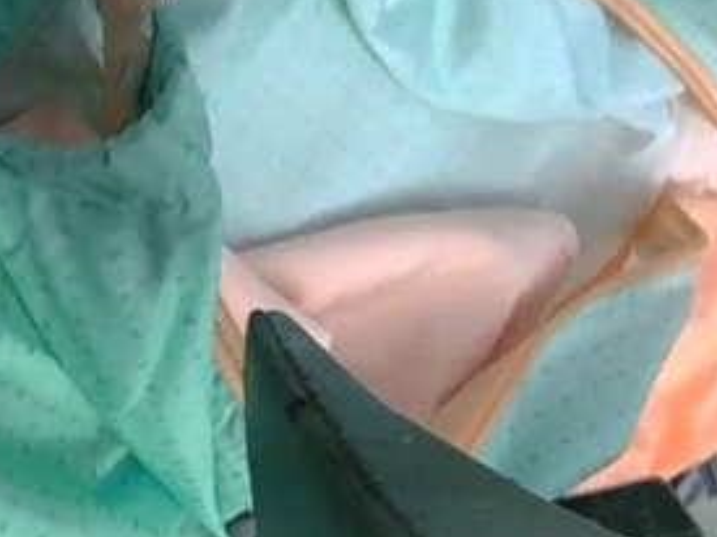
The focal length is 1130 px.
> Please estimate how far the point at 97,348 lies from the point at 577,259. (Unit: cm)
22.7 cm
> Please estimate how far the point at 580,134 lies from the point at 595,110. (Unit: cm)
2.5 cm
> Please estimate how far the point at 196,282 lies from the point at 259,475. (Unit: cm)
4.2 cm
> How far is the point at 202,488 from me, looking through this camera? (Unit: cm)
21.6 cm
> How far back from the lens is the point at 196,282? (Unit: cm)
17.4 cm
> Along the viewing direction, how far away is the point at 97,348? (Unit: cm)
17.4 cm
